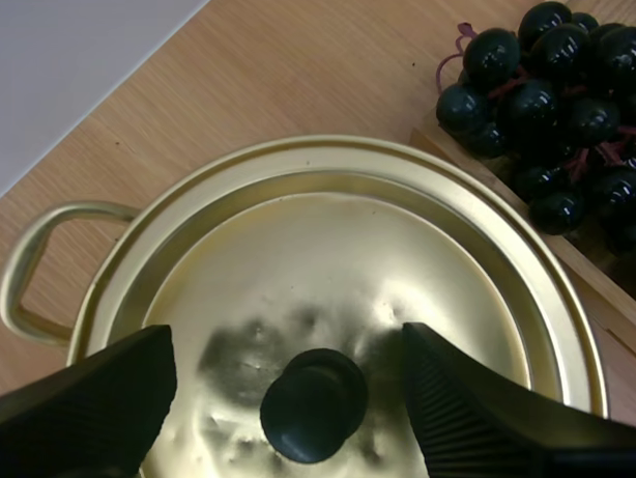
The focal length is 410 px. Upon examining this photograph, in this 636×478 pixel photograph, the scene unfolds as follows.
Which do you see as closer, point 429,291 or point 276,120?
point 429,291

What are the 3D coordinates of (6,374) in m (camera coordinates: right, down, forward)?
(-0.168, 0.073, 0.221)

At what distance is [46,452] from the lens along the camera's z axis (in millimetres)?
69

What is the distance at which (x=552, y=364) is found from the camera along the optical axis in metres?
0.121

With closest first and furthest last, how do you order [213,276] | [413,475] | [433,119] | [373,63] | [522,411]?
[522,411] → [413,475] → [213,276] → [433,119] → [373,63]

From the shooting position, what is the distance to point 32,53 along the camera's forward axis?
0.802ft

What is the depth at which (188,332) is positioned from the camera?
0.139 meters

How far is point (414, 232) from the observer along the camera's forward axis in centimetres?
13.6

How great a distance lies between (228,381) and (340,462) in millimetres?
43

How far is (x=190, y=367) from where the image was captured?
0.136m

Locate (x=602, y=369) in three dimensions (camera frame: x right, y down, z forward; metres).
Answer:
(0.086, 0.040, 0.119)

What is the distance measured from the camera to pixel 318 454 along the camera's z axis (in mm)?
100

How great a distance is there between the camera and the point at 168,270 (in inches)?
5.61

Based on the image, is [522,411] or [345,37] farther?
[345,37]

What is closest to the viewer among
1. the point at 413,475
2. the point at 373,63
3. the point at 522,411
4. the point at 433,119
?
the point at 522,411

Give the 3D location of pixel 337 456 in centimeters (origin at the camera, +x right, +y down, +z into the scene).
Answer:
(0.6, 6.6, 12.3)

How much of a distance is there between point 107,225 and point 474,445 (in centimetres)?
21.9

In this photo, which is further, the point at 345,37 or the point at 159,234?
the point at 345,37

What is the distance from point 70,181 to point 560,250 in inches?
10.13

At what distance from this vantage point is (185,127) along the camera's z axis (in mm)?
230

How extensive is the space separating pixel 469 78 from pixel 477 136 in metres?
0.024

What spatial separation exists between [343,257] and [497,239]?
0.165 feet

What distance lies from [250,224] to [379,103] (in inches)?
4.57
